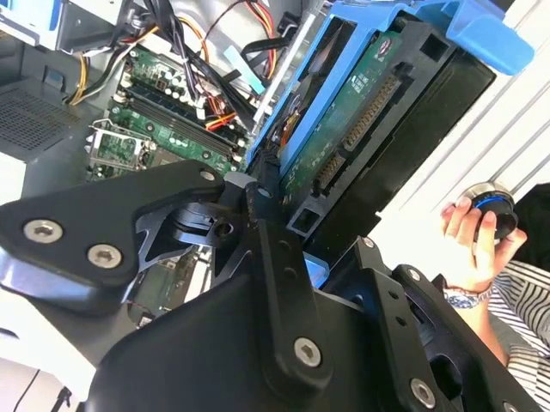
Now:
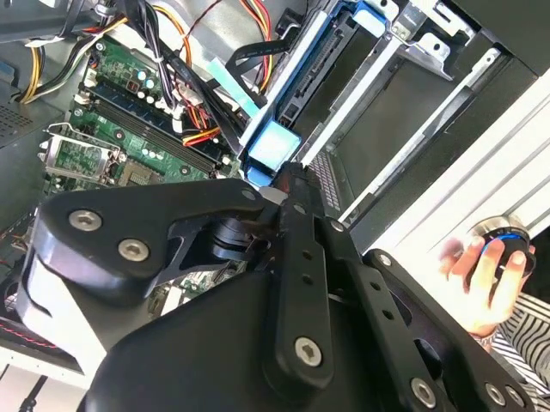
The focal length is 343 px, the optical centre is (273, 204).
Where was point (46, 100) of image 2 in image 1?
[89, 102]
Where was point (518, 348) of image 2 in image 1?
[521, 315]
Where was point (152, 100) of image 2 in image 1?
[177, 96]
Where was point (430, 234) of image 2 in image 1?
[424, 203]
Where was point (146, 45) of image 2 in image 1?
[171, 50]
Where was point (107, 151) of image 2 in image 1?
[140, 141]
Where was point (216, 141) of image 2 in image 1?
[232, 127]
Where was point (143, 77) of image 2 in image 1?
[169, 76]
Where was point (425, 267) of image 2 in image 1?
[423, 234]
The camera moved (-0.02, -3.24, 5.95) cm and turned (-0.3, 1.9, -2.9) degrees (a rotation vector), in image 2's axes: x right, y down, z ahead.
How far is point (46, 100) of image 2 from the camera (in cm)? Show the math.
Same point in image 1: (89, 102)
Lens distortion: small
Corrected for the turn = (89, 102) rotated by (0.3, -1.9, 2.9) degrees = (79, 88)
Shift in x = 79 − 46 = 33 px
Pixels from centre = 79 − 273 = -194 px
Depth = (focal length × move right − pixels from centre × move ahead) ÷ shift = (343 × (-0.02) − (-194) × 5.95) ÷ 33 = (-6.86 − (-1154.3)) ÷ 33 = 1147.44 ÷ 33 = 34.8 cm
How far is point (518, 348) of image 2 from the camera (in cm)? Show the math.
Same point in image 1: (521, 315)
Lens distortion: small
Corrected for the turn = (521, 315) rotated by (0.3, -1.9, 2.9) degrees = (498, 322)
Shift in y = 322 − 348 = -26 px
Pixels from centre = 322 − 204 = 118 px
Depth = (focal length × move down − pixels from centre × move ahead) ÷ shift = (343 × (-3.24) − 118 × 5.95) ÷ (-26) = (-1111.32 − 702.1) ÷ (-26) = -1813.42 ÷ (-26) = 69.7 cm
